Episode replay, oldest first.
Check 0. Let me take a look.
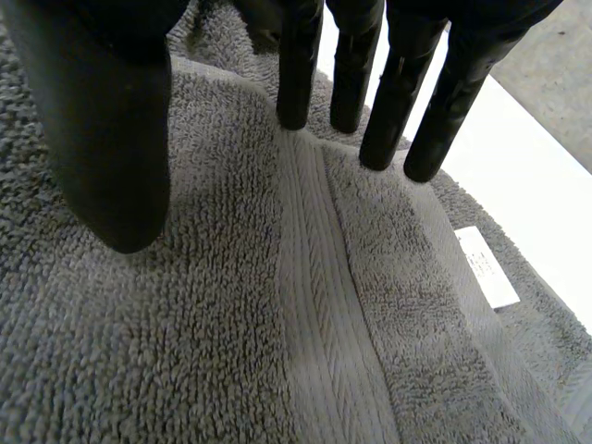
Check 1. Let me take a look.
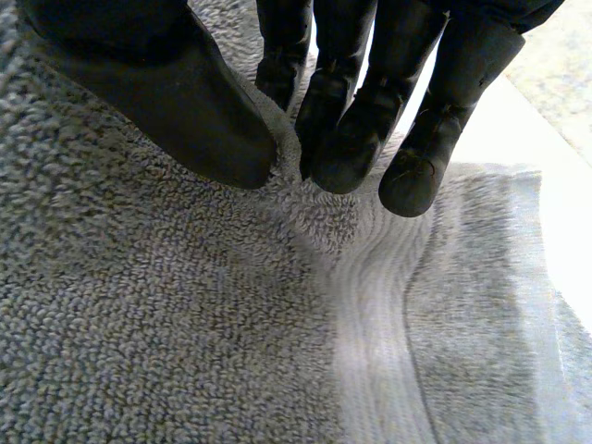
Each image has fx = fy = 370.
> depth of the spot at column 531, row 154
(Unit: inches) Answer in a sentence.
The spot at column 531, row 154 has a depth from the camera of 18.4 inches.
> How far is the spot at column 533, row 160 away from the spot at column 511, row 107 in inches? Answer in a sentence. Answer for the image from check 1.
The spot at column 511, row 107 lies at a distance from the spot at column 533, row 160 of about 5.6 inches.
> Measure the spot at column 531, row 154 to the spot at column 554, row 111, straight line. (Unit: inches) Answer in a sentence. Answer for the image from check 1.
The real-world distance between the spot at column 531, row 154 and the spot at column 554, row 111 is approximately 6.8 inches.
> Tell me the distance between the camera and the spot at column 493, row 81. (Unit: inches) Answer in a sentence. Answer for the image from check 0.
Measured from the camera, the spot at column 493, row 81 is 23.6 inches away.
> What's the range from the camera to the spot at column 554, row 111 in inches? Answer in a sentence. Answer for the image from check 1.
The spot at column 554, row 111 sits 22.5 inches from the camera.
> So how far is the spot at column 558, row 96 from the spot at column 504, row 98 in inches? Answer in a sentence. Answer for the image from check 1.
The distance of the spot at column 558, row 96 from the spot at column 504, row 98 is about 3.4 inches.
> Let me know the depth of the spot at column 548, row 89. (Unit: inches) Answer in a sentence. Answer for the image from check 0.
Seen from the camera, the spot at column 548, row 89 lies at a depth of 21.4 inches.
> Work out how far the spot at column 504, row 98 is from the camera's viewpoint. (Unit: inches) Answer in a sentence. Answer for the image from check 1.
The z-distance from the camera to the spot at column 504, row 98 is 22.4 inches.
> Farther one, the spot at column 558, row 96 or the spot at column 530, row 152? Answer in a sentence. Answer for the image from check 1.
Depth comparison of the spot at column 558, row 96 and the spot at column 530, row 152: the farther is the spot at column 558, row 96.
